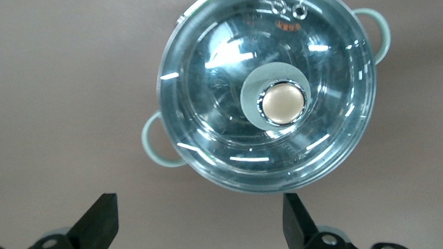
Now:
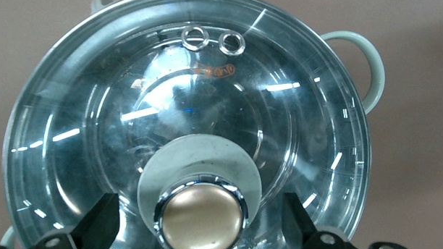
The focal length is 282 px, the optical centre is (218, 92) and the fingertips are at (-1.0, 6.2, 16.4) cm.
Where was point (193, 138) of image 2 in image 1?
[274, 64]
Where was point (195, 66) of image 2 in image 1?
[277, 24]
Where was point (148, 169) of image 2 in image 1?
[249, 79]
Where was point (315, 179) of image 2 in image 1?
[340, 99]
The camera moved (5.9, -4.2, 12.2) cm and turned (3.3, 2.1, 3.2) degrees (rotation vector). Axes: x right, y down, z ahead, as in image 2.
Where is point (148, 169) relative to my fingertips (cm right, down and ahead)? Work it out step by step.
In image 1: (249, 79)
Lens distortion: small
Without the rotation = (249, 79) rotated by (-3.3, -2.1, -3.2) degrees = (238, 94)
Disparity in x = 238 - 148 = 90 px
Pixels from centre = 238 - 218 = 20 px
Depth = (focal length · move right - pixels from centre · move ahead) / disparity = (282 · 5.9 - 20 · 12.2) / 90 = (1663.8 - 244) / 90 = 1419.8 / 90 = 15.8 cm
Right of the camera = (x - centre x) · depth / focal length = (148 - 218) · 15.8 / 282 = -3.9 cm
Down from the camera = (y - centre y) · depth / focal length = (169 - 92) · 15.8 / 282 = 4.3 cm
Offset = (right, down, depth) - fingertips = (-3.9, 4.3, 15.8) - (-1.0, 6.2, 16.4) = (-2.9, -1.9, -0.6) cm
Would closing now pinch that exact spot? no
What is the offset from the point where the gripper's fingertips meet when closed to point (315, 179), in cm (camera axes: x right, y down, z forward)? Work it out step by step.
In image 1: (340, 99)
Lens distortion: small
Without the rotation = (340, 99) rotated by (-3.3, -2.1, -3.2) degrees = (329, 109)
Disparity in y = 109 - 179 = -70 px
Pixels from centre = 109 - 92 = 17 px
Depth = (focal length · move down - pixels from centre · move ahead) / disparity = (282 · (-4.2) - 17 · 12.2) / (-70) = (-1184.4 - 207.4) / (-70) = -1391.8 / (-70) = 19.9 cm
Right of the camera = (x - centre x) · depth / focal length = (315 - 218) · 19.9 / 282 = 6.8 cm
Down from the camera = (y - centre y) · depth / focal length = (179 - 92) · 19.9 / 282 = 6.1 cm
Offset = (right, down, depth) - fingertips = (6.8, 6.1, 19.9) - (-1.0, 6.2, 16.4) = (7.8, -0.1, 3.5) cm
Would closing now pinch that exact spot? no
